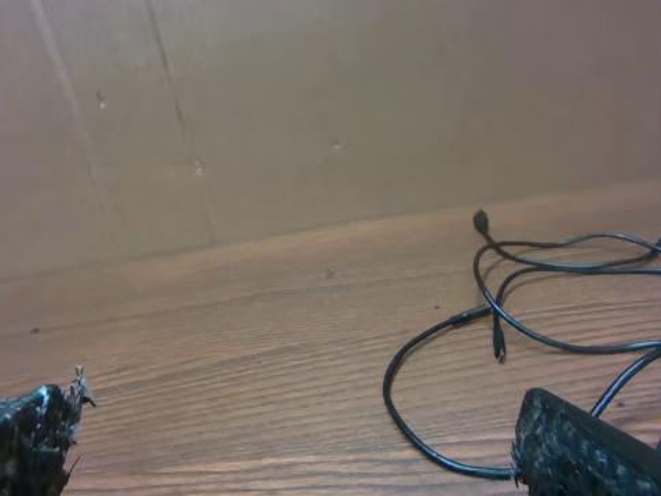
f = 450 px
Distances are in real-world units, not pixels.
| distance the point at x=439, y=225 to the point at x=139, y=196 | 41.2 centimeters |
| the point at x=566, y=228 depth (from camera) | 52.1 centimeters |
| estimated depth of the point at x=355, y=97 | 56.4 centimeters |
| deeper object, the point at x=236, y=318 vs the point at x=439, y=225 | the point at x=439, y=225 |
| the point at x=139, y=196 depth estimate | 61.4 centimeters |
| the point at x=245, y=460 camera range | 30.5 centimeters |
